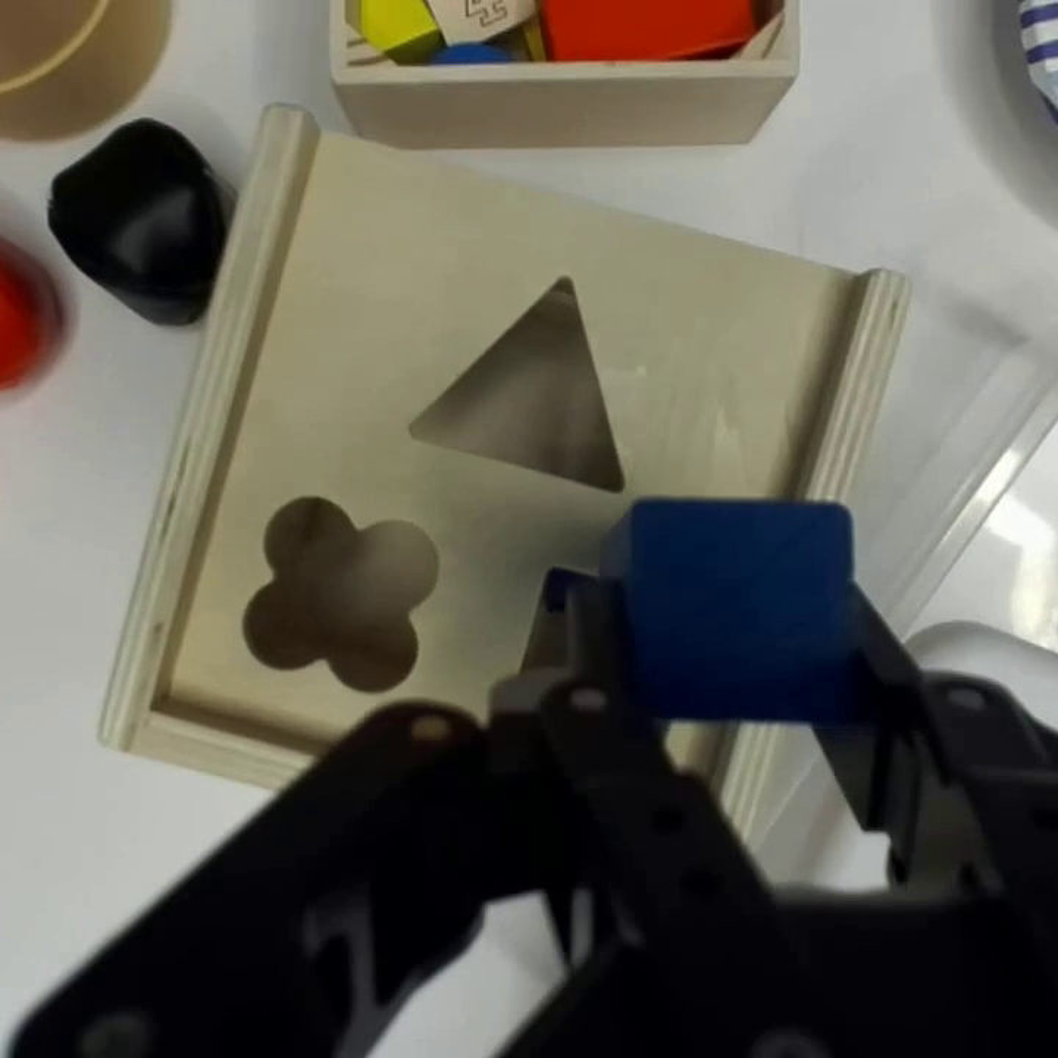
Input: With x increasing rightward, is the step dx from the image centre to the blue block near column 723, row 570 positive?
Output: yes
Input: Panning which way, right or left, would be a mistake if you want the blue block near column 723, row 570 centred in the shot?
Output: left
